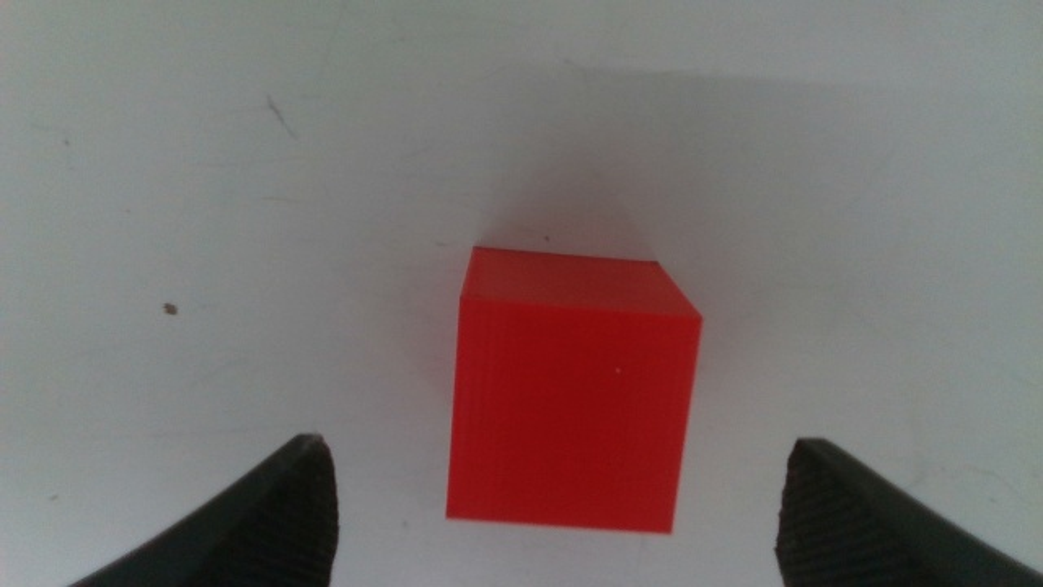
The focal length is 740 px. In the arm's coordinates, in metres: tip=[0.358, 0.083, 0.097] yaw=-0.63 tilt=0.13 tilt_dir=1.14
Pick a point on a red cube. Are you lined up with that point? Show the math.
Red cube: at (574, 388)
Spot straight below the gripper: (559, 414)
Offset right in the image ≈ 0.003 m
Offset up in the image ≈ 0.006 m
Image right, in the arm's axes = (cos(yaw), sin(yaw)) = (cos(-0.63), sin(-0.63)) = (0.808, -0.589)
Image up, in the arm's axes = (-sin(yaw), cos(yaw)) = (0.589, 0.808)
Move = offset right · image right + offset up · image up = 0.003 · (0.808, -0.589) + 0.006 · (0.589, 0.808) = (0.006, 0.003) m
Goal = tip + move = (0.358, 0.083) + (0.006, 0.003) = (0.364, 0.086) m
Distance to move = √(0.006² + 0.003²) = 0.007 m
Lined up (within 0.02 m)? 0.007 < 0.02, so yes
